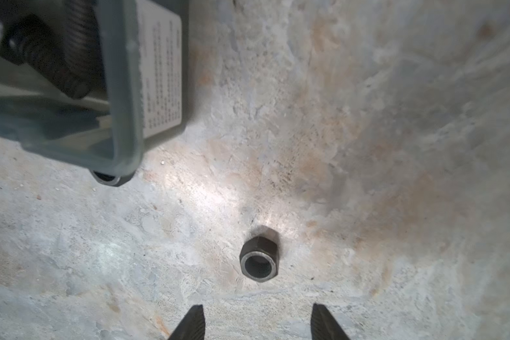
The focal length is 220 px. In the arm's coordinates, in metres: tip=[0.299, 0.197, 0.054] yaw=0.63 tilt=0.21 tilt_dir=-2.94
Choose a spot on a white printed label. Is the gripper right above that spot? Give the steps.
White printed label: at (158, 21)
Spot straight below the gripper: (264, 271)
Gap right in the image ≈ -0.033 m
Gap up in the image ≈ 0.104 m
Image right, in the arm's axes = (cos(yaw), sin(yaw)) = (cos(0.63), sin(0.63)) = (0.808, 0.589)
Image up, in the arm's axes = (-sin(yaw), cos(yaw)) = (-0.589, 0.808)
Move = gap right × image right + gap up × image up = -0.033 × (0.808, 0.589) + 0.104 × (-0.589, 0.808) = (-0.088, 0.065) m
Target = tip + move = (0.299, 0.197) + (-0.088, 0.065) = (0.211, 0.262) m
Distance to move = √((-0.088)² + 0.065²) = 0.109 m
Lined up (within 0.02 m)? 0.109 ≥ 0.02, so no
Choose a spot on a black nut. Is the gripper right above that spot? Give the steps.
Black nut: at (260, 250)
Spot straight below the gripper: (264, 271)
Gap right in the image ≈ -0.002 m
Gap up in the image ≈ 0.013 m
Image right, in the arm's axes = (cos(yaw), sin(yaw)) = (cos(0.63), sin(0.63)) = (0.808, 0.589)
Image up, in the arm's axes = (-sin(yaw), cos(yaw)) = (-0.589, 0.808)
Move = gap right × image right + gap up × image up = -0.002 × (0.808, 0.589) + 0.013 × (-0.589, 0.808) = (-0.009, 0.009) m
Target = tip + move = (0.299, 0.197) + (-0.009, 0.009) = (0.290, 0.206) m
Distance to move = √((-0.009)² + 0.009²) = 0.013 m
Lined up (within 0.02 m)? 0.013 < 0.02, so yes
